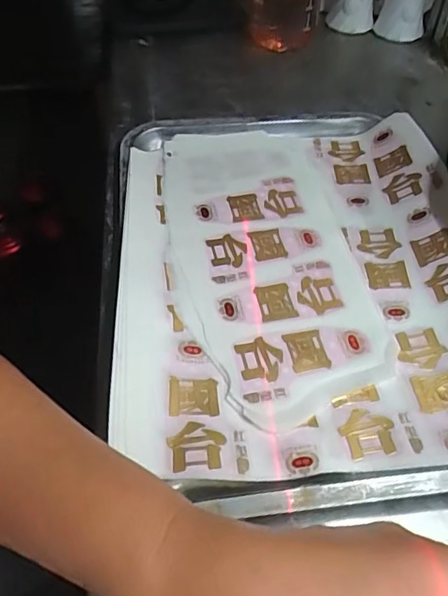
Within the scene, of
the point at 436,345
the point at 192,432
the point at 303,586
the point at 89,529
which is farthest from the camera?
the point at 436,345

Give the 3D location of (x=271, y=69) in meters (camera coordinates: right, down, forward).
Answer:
(0.054, -0.262, 0.587)

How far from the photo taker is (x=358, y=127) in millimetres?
490

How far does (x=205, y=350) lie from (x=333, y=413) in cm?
9.1

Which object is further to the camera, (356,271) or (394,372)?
(356,271)

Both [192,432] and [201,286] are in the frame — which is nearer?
[192,432]

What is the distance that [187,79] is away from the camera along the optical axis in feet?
1.86

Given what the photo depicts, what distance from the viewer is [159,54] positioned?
0.59m

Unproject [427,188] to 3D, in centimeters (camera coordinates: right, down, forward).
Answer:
(16.8, -9.1, 42.9)

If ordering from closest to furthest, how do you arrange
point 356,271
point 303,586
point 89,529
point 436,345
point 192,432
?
point 303,586
point 89,529
point 192,432
point 436,345
point 356,271

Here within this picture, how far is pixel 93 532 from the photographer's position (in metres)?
0.18

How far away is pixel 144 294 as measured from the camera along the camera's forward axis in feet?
1.20

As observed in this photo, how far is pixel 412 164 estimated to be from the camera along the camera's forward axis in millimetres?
446

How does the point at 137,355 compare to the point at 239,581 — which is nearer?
the point at 239,581

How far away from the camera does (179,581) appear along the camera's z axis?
16.3 cm

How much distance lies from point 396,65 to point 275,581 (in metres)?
0.60

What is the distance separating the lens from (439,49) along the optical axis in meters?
0.60

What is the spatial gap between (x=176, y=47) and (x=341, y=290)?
383mm

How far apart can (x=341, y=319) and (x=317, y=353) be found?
1.35 inches

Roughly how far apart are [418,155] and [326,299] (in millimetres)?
168

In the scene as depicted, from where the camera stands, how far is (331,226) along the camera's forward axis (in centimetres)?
42.4

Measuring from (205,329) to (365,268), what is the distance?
0.439 feet

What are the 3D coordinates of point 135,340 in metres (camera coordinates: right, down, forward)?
(-0.057, 0.026, 0.346)
